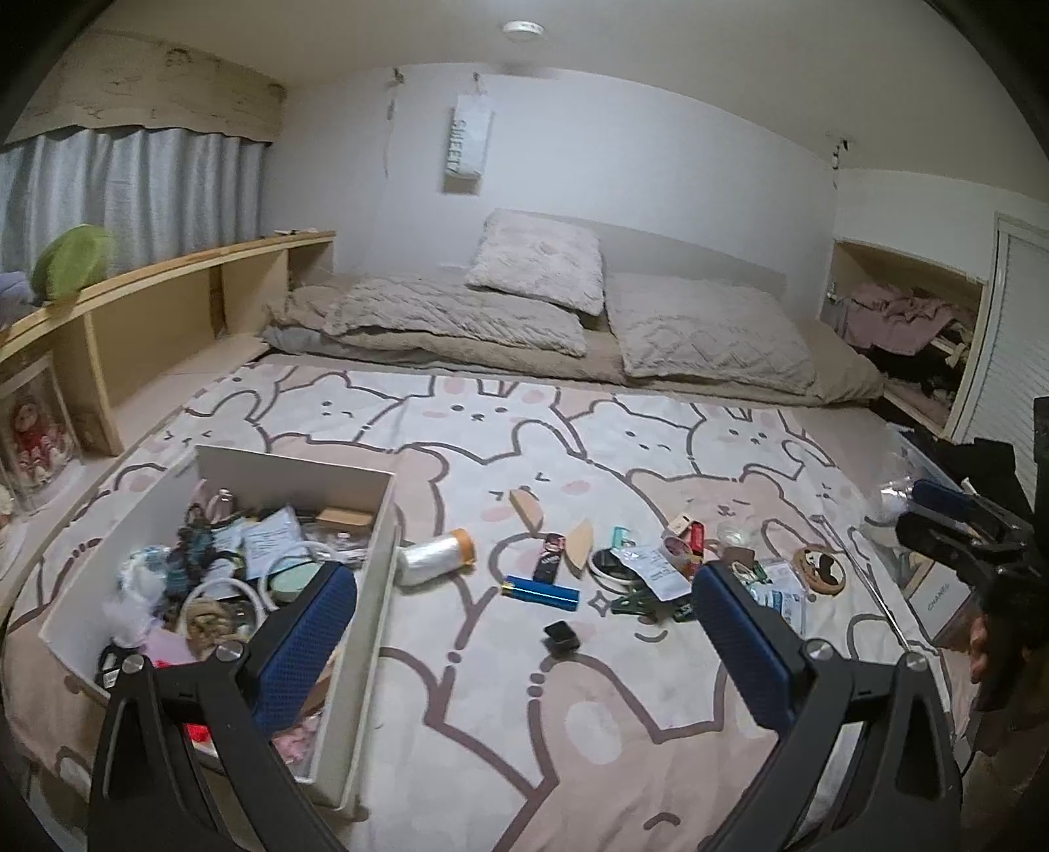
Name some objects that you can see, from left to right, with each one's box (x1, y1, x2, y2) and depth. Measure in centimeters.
- white fluffy pillow: [466, 210, 604, 315]; 105.4 cm
- blue lighter: [502, 576, 579, 611]; 41.1 cm
- small black box: [544, 621, 581, 655]; 34.5 cm
- white fluffy pillow: [608, 274, 816, 395]; 102.2 cm
- brown round hair tie: [793, 545, 846, 596]; 44.8 cm

